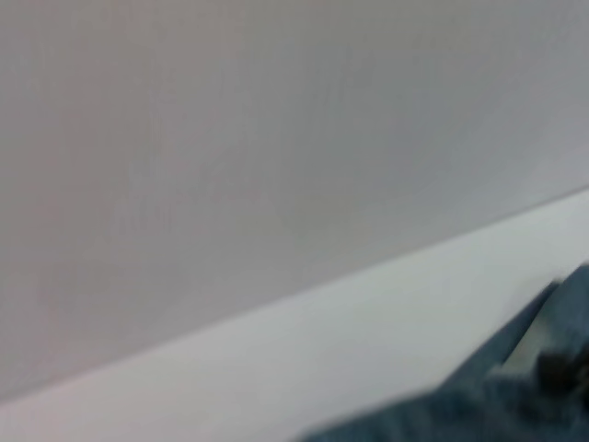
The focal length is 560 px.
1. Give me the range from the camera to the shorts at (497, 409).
The camera's distance to the shorts at (497, 409) comes out to 44.0 cm.
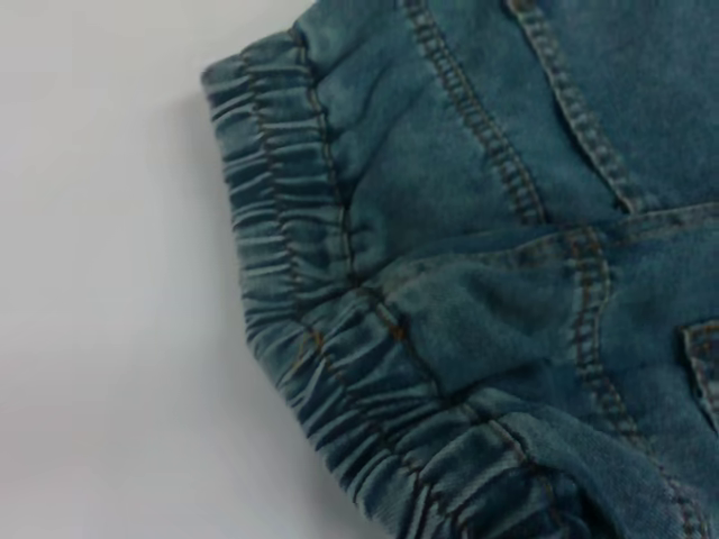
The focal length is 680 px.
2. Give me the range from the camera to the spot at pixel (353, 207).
The camera's distance to the spot at pixel (353, 207) comes out to 26.2 cm.
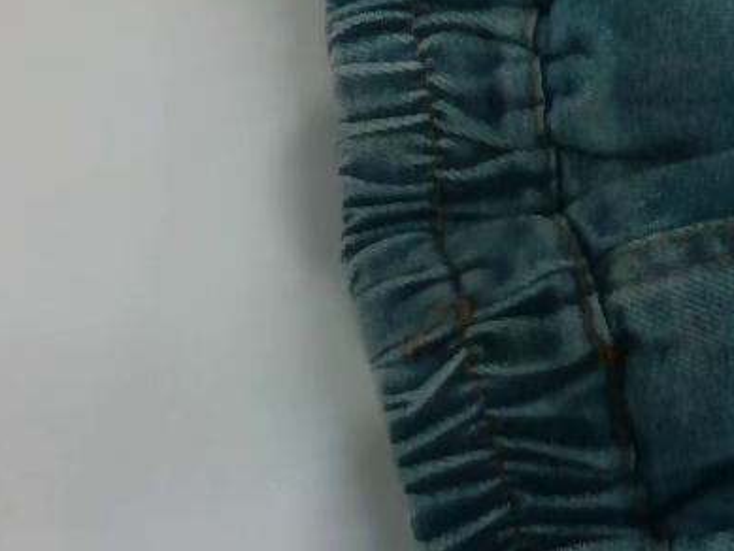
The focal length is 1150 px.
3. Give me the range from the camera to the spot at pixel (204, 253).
The camera's distance to the spot at pixel (204, 253) comes out to 23.6 cm.
